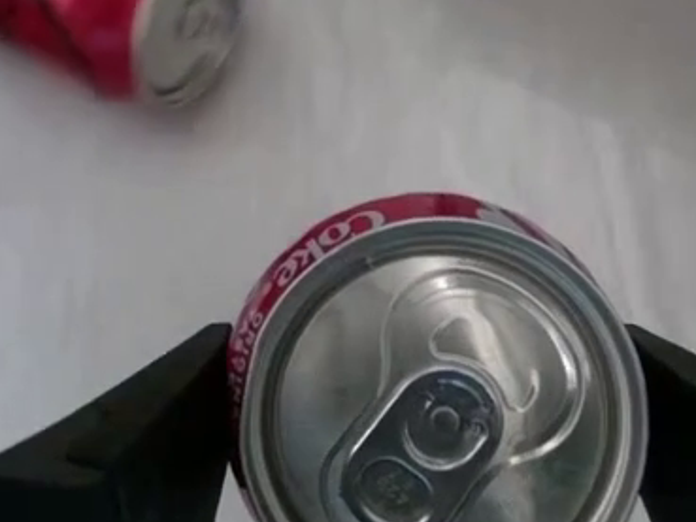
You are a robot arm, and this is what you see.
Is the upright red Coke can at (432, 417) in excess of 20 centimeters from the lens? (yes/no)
no
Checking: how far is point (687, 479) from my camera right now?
Somewhere near 8 centimeters.
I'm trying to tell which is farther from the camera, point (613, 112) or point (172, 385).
The farther one is point (613, 112).
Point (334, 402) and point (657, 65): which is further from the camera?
Point (657, 65), it's more distant.
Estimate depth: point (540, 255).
Its depth is about 8 centimeters.
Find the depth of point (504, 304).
Depth: 8 centimeters.
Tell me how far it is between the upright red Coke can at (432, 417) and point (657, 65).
Roughly 18 centimeters in a straight line.
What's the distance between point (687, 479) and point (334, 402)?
My estimate is 5 centimeters.
